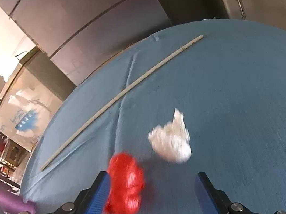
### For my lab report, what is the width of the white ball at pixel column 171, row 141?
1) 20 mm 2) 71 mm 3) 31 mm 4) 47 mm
4

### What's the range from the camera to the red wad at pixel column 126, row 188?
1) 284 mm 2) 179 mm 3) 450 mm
2

